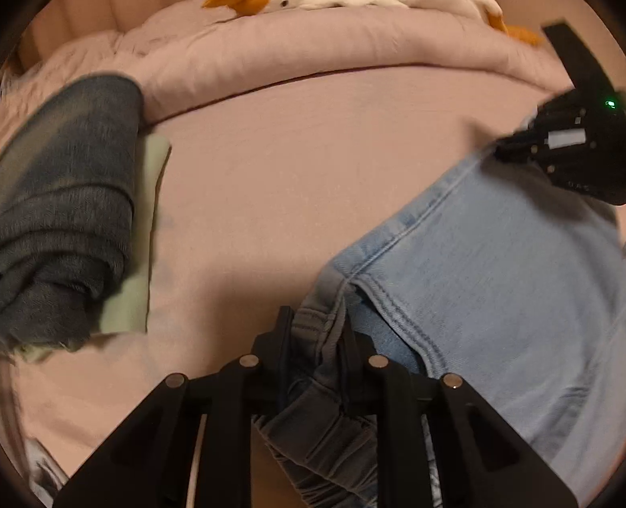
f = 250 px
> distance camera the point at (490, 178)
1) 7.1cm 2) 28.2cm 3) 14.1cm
3) 14.1cm
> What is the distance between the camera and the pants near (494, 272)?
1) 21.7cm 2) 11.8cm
2) 11.8cm
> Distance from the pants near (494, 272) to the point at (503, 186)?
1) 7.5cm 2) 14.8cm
1) 7.5cm
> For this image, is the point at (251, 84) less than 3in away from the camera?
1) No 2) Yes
1) No
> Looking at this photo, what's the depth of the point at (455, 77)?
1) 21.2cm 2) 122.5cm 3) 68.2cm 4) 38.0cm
1) 21.2cm
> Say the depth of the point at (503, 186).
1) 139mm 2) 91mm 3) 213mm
1) 139mm
